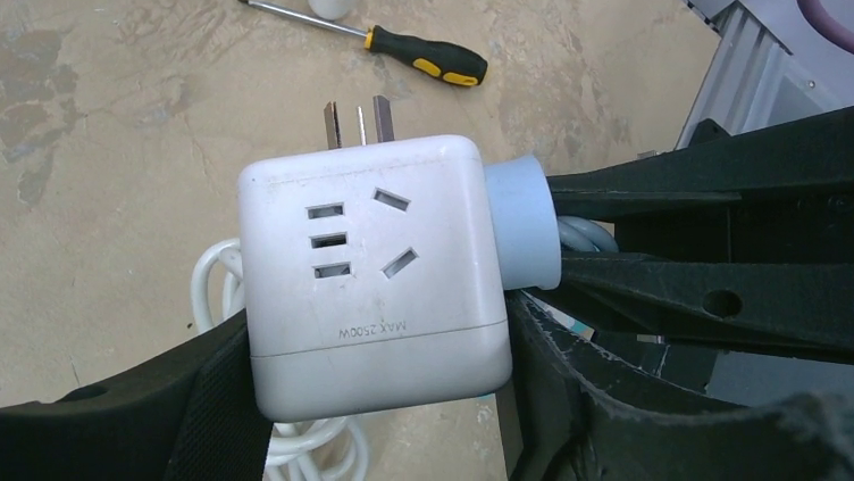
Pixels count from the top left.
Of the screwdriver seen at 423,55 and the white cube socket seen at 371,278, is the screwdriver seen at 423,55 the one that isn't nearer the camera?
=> Yes.
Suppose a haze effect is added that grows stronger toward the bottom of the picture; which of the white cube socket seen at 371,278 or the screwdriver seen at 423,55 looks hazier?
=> The white cube socket.
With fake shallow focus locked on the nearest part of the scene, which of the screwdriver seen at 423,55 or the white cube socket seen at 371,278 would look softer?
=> The screwdriver.
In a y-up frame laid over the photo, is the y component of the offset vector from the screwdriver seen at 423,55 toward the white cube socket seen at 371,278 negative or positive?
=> Negative.
